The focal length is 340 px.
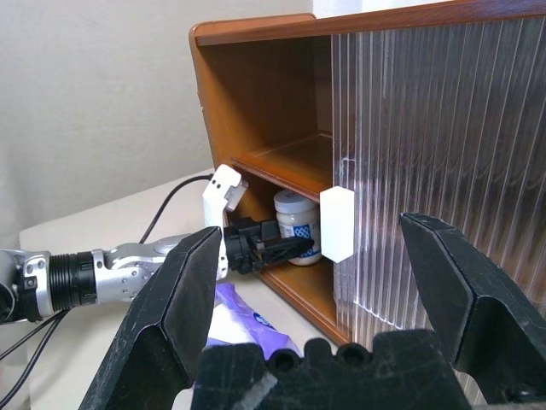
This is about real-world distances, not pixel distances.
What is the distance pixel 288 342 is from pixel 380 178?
0.457ft

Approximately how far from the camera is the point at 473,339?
7.1cm

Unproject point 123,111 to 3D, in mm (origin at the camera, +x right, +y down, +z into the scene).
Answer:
(-364, -234, 838)

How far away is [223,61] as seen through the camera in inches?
13.92

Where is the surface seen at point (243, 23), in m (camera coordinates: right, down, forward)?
(-0.026, -0.193, 0.355)

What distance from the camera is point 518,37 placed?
14.7 cm

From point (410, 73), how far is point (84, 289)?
1.028ft

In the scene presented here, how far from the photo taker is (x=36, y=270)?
0.943 ft

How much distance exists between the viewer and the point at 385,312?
0.880ft

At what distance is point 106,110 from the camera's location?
817mm

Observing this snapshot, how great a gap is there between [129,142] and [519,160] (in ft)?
2.843

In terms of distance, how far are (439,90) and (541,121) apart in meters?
0.051

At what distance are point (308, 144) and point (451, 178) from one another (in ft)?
0.816

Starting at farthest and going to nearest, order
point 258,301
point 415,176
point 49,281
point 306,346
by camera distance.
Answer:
1. point 258,301
2. point 49,281
3. point 415,176
4. point 306,346

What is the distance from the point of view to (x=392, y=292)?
25.8 cm

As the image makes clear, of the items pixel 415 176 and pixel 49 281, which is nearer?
pixel 415 176

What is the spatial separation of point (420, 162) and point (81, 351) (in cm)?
34.1

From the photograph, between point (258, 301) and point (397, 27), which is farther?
point (258, 301)

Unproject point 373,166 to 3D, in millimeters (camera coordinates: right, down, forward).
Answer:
(73, -27, 232)

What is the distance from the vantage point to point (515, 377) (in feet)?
0.203

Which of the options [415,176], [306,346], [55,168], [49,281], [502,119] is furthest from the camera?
[55,168]

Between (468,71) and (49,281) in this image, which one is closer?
(468,71)

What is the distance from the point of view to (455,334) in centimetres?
7.3
